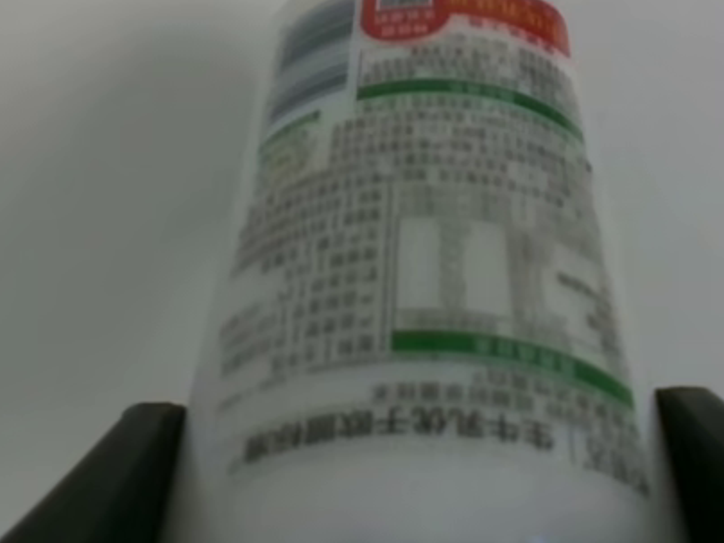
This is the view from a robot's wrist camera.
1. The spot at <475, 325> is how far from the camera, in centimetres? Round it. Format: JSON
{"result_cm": 9}
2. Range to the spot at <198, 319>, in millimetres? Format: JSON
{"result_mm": 289}
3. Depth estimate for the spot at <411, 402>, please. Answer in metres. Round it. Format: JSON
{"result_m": 0.08}
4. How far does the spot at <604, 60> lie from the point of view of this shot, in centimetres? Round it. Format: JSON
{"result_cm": 26}
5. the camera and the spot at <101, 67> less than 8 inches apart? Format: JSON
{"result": false}
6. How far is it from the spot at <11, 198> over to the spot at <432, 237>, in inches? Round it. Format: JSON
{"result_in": 8}
